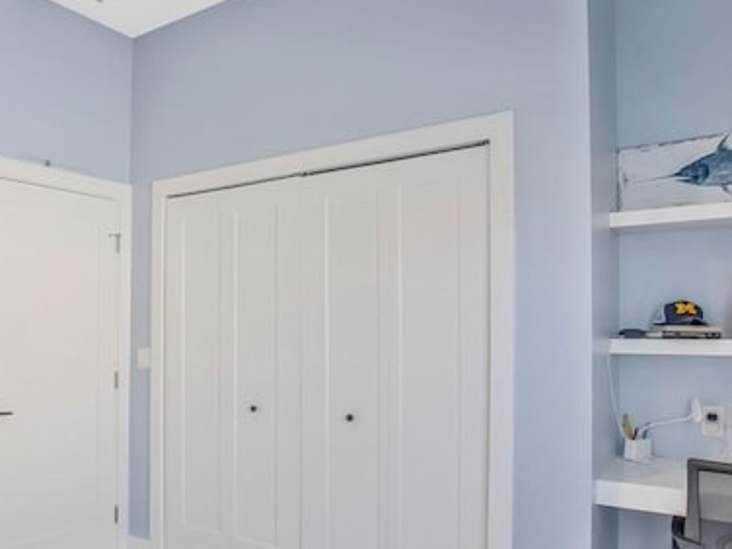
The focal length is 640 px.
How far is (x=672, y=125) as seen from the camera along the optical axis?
2793 mm

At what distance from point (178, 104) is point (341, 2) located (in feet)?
3.46

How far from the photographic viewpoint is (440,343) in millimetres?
2521

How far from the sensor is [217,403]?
3110mm

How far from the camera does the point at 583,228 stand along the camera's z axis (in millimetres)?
2284

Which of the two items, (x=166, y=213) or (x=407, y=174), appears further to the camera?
(x=166, y=213)

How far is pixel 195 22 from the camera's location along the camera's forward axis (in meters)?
3.36

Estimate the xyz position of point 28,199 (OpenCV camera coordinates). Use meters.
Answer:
(-1.64, -0.36, 3.00)

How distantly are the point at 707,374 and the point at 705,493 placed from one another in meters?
0.68

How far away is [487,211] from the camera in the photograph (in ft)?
8.10

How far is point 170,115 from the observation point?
3.41m

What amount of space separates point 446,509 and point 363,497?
14.9 inches

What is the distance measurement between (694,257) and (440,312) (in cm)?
107

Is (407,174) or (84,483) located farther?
(84,483)

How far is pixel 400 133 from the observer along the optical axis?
105 inches

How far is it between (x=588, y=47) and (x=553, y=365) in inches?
43.8

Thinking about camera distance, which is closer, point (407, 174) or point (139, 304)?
point (407, 174)

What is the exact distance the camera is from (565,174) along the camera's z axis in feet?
7.65

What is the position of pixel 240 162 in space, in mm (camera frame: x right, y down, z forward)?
(-620, -542, 3123)

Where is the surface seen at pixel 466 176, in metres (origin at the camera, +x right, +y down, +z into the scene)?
(0.38, -0.37, 2.53)

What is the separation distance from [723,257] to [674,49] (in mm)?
885
